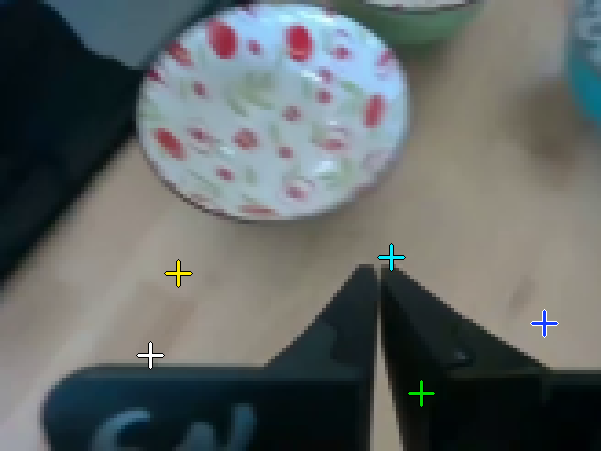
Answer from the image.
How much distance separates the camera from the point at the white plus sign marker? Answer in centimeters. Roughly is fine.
19
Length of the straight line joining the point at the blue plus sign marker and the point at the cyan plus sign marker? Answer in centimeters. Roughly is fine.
8
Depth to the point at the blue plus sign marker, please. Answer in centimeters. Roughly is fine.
19
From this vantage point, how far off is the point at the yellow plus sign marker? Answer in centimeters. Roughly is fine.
21
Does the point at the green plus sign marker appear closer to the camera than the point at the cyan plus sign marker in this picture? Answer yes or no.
Yes
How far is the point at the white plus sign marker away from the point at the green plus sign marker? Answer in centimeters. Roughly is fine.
16
